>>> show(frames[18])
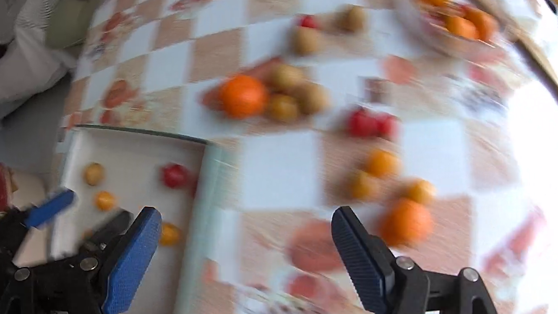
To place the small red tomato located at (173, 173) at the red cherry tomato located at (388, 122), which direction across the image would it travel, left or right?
right

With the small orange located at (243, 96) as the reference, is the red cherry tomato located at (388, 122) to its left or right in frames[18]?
right

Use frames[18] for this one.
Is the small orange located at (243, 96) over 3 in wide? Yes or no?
no

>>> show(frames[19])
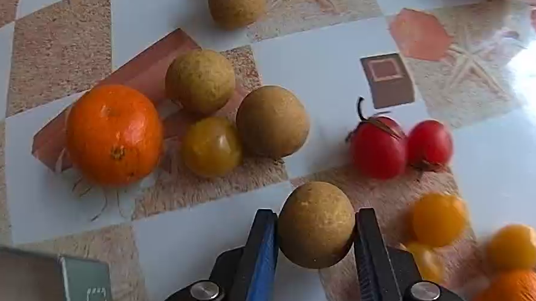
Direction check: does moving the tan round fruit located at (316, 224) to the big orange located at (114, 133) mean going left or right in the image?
left

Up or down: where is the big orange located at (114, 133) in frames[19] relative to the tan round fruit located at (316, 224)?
up

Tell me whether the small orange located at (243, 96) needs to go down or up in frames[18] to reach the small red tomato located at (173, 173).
down

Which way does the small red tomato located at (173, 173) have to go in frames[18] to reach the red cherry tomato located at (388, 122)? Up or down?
up

